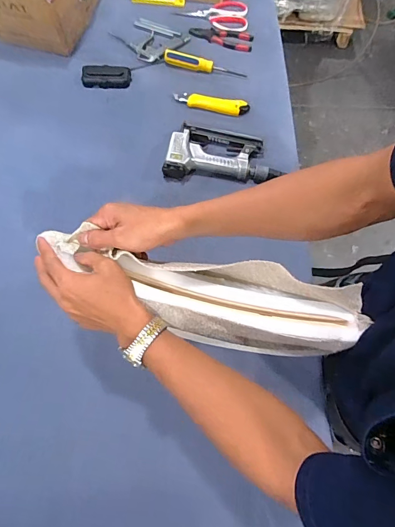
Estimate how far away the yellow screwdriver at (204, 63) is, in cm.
83.7
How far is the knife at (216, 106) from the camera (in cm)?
80.8
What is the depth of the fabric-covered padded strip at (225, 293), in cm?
43.5
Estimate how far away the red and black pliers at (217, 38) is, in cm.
88.5
